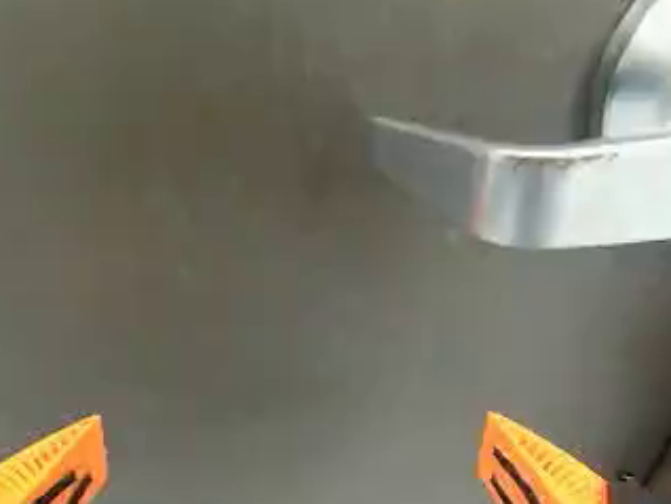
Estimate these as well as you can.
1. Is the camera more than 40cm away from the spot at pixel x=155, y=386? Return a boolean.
False
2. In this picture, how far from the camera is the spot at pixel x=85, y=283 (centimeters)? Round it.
Around 18cm.
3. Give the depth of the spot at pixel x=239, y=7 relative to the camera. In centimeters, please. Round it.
Approximately 15cm.
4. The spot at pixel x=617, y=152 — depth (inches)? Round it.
It's about 5in away.
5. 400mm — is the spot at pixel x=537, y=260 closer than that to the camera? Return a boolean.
True
